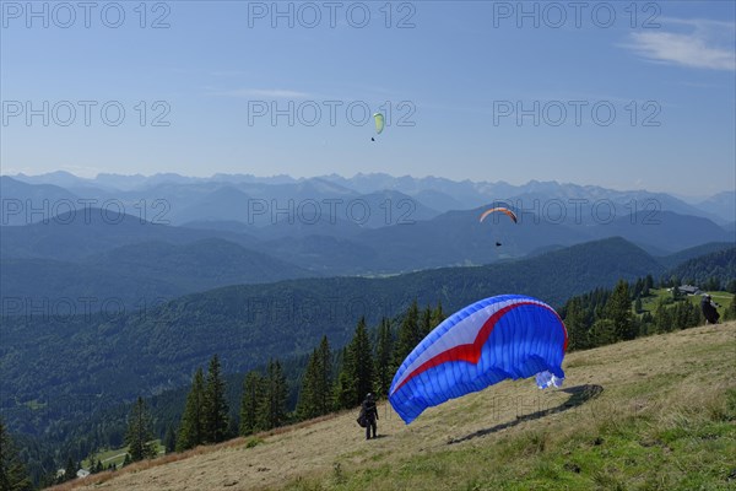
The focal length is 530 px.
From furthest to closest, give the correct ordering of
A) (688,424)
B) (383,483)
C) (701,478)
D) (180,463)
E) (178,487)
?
(180,463) > (178,487) > (383,483) > (688,424) > (701,478)

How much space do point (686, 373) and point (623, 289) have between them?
61131 millimetres

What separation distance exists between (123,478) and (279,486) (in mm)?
15846

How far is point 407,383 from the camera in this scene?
2062 cm

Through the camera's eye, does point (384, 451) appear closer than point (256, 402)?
Yes

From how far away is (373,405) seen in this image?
24.4 meters

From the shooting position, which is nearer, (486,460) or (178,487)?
(486,460)

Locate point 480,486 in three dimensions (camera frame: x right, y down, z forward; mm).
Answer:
(2684, 5764, 12695)

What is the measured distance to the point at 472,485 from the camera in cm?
1295

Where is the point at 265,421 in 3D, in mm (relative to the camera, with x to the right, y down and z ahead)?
(-13458, 23128, 69750)

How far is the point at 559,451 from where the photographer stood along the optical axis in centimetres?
1320

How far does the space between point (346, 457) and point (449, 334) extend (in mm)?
6764

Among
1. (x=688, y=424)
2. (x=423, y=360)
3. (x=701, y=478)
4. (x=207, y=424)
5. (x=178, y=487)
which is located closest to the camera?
(x=701, y=478)

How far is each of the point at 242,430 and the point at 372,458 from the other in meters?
59.8

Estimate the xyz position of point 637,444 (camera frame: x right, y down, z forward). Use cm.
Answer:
(627, 464, 1236)

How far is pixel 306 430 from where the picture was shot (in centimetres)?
3388

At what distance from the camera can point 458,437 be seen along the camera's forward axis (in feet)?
67.5

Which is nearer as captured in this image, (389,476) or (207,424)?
(389,476)

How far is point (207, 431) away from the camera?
6338 cm

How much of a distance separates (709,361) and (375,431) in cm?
1485

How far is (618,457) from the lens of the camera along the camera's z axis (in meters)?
12.0

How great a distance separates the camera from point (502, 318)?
67.9 feet

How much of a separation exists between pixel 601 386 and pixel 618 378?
4.14 ft
